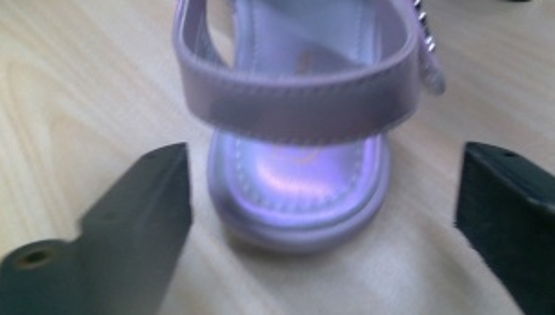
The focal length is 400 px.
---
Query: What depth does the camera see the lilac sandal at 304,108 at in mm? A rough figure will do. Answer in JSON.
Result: {"result_mm": 75}
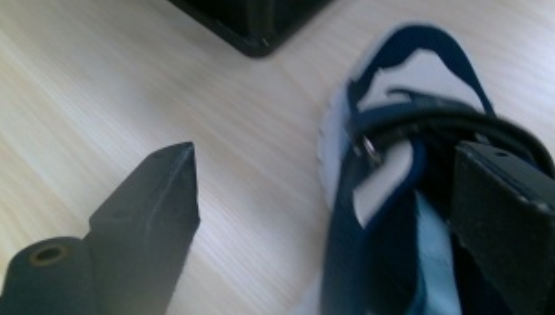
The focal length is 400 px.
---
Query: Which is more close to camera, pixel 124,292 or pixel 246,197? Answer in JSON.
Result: {"result": "pixel 124,292"}
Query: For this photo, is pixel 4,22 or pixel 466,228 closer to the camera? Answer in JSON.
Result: {"result": "pixel 466,228"}
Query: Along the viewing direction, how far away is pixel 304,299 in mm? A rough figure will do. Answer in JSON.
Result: {"result_mm": 188}
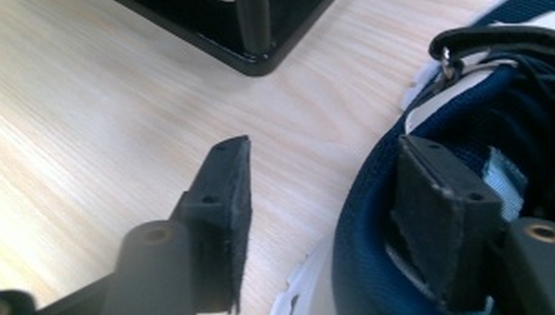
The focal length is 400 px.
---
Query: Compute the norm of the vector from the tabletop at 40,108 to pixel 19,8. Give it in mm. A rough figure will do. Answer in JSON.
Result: {"result_mm": 82}
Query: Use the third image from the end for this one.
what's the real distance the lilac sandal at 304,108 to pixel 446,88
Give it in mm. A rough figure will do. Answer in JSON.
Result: {"result_mm": 91}
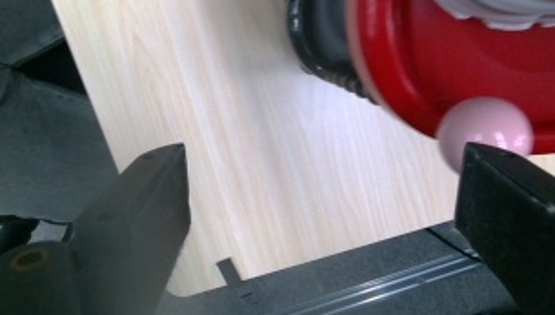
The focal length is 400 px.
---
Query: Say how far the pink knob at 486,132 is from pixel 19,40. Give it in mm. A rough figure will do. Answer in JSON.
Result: {"result_mm": 602}
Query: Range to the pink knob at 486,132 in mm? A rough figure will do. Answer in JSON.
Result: {"result_mm": 132}
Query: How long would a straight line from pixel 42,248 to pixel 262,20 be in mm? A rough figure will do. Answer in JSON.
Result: {"result_mm": 410}
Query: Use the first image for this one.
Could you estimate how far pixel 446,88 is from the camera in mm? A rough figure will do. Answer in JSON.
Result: {"result_mm": 143}
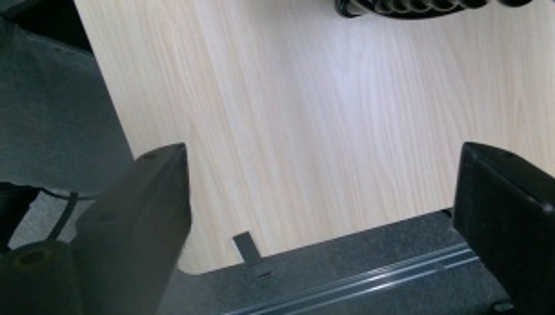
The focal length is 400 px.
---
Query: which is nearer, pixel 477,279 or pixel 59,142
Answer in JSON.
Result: {"result": "pixel 59,142"}
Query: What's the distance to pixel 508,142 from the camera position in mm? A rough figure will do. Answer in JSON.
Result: {"result_mm": 448}
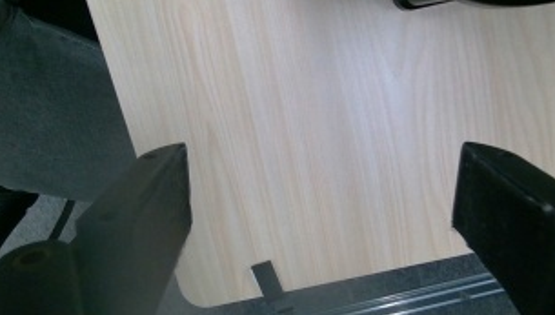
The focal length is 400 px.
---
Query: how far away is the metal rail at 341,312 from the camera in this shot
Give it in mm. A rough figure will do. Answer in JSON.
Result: {"result_mm": 1185}
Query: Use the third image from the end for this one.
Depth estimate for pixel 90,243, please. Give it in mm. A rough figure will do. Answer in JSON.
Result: {"result_mm": 69}
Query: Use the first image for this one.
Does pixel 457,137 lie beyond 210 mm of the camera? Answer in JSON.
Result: {"result": false}
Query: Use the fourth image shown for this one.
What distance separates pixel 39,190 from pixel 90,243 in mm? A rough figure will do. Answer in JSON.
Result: {"result_mm": 551}
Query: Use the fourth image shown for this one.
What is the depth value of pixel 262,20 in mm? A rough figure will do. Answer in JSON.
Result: {"result_mm": 441}
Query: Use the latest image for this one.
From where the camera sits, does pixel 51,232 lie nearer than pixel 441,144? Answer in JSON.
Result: {"result": false}
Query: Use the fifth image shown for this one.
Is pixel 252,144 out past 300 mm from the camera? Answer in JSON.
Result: {"result": true}
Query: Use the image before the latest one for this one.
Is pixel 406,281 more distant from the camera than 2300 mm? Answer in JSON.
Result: {"result": false}
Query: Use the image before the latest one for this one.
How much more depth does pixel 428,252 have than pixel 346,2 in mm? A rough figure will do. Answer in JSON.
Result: {"result_mm": 874}
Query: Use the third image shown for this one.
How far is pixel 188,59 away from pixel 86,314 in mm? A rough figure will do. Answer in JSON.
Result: {"result_mm": 180}
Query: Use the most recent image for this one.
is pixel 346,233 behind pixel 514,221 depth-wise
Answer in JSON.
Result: {"result": true}
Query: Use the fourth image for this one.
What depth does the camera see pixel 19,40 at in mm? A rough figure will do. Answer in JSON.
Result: {"result_mm": 536}
